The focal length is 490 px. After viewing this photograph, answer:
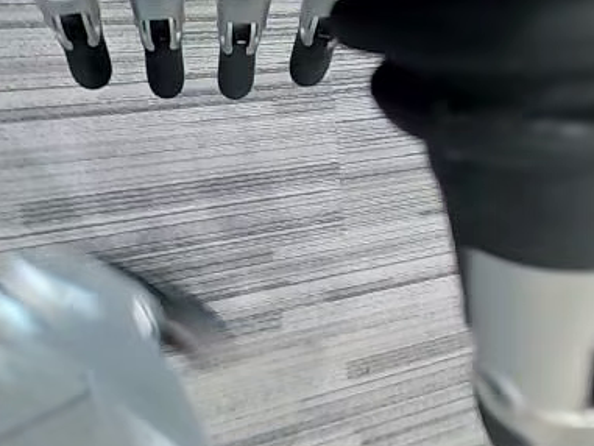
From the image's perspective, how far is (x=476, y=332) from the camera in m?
0.11

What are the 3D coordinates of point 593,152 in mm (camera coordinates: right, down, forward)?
(40, -10, 73)

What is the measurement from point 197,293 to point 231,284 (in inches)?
1.84

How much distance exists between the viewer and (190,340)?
0.63 m

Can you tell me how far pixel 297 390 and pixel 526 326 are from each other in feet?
2.08

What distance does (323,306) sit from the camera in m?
0.70

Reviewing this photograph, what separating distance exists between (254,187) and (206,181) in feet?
0.21

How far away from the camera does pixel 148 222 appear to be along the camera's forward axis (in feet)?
1.95

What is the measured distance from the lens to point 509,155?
0.249 ft

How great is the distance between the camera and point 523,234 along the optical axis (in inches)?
3.63

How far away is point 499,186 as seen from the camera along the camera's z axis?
0.09 metres

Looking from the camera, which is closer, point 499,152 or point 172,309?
point 499,152

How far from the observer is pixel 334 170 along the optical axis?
2.226ft

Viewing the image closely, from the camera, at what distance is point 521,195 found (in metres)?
0.09

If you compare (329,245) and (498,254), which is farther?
(329,245)

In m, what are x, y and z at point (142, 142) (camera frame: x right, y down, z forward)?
(-0.192, -0.100, 0.582)

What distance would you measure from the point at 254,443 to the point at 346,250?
29.3cm

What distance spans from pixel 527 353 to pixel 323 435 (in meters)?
0.68

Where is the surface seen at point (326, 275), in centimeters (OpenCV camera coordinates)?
(3.9, 7.2, 69.2)

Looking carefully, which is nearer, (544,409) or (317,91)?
(544,409)

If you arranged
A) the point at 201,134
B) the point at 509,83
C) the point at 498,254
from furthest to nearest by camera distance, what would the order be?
the point at 201,134 > the point at 498,254 > the point at 509,83

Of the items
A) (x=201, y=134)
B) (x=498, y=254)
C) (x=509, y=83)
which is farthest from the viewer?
(x=201, y=134)
